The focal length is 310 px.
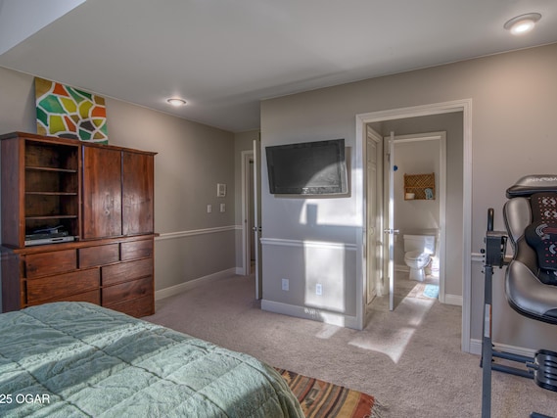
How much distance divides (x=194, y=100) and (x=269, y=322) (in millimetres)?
2674

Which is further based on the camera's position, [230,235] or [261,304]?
[230,235]

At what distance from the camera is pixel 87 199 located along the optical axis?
3.05 metres

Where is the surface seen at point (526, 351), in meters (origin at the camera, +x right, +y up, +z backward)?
(1.95, -1.12, -2.37)

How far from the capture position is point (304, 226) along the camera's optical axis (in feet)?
11.3

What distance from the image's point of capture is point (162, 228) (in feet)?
13.9

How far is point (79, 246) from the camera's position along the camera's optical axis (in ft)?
9.68

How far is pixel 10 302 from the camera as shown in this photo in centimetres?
273

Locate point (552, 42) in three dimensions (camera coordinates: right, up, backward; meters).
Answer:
(2.04, 1.24, -2.24)

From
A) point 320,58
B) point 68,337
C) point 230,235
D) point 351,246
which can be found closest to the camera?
point 68,337

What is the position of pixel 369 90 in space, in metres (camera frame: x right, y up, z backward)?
(0.90, 1.16, -3.03)

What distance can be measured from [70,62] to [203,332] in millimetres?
2680

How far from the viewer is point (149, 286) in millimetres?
3594

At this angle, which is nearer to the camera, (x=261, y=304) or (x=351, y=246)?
(x=351, y=246)

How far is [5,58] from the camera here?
2.68m

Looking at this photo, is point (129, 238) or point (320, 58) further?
point (129, 238)

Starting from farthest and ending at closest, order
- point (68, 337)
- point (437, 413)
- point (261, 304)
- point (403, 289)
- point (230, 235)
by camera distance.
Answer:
point (230, 235) → point (403, 289) → point (261, 304) → point (437, 413) → point (68, 337)

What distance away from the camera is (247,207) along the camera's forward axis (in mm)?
5336

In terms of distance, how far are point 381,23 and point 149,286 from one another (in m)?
3.39

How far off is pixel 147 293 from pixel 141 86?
223cm

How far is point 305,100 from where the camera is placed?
3386 mm

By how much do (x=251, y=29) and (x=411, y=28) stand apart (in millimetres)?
1109

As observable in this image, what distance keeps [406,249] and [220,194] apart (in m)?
3.22
